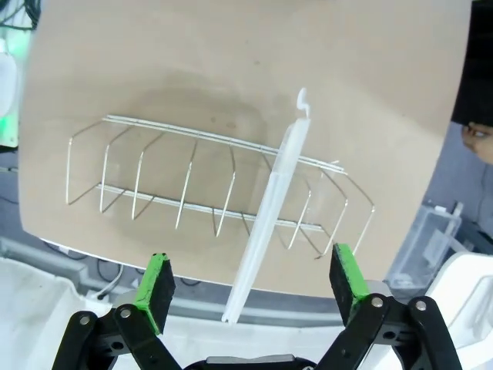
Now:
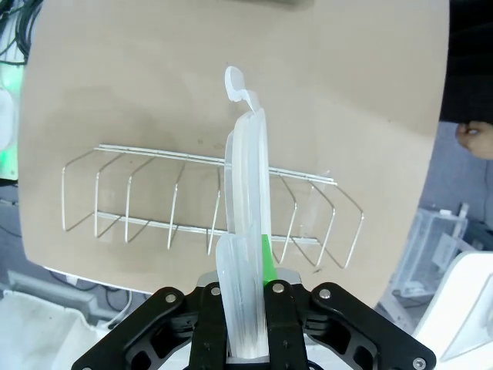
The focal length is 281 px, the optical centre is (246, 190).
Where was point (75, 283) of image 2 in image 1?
[67, 252]
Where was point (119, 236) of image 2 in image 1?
[121, 211]
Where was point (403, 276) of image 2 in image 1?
[393, 267]
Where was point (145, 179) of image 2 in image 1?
[153, 153]
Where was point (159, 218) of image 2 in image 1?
[164, 194]
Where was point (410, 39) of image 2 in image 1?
[431, 38]
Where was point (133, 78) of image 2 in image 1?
[149, 49]
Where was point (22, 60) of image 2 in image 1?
[30, 25]
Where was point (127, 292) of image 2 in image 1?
[119, 265]
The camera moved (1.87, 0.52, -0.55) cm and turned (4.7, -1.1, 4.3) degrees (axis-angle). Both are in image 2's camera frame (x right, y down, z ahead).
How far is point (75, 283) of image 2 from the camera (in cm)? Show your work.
Match in image 1: (67, 252)
Lens distortion: too large to triangulate
Estimated depth ≈ 130.7 cm
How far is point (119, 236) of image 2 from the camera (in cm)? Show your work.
Match in image 1: (121, 211)
Lens distortion: too large to triangulate
Estimated depth ≈ 34.4 cm
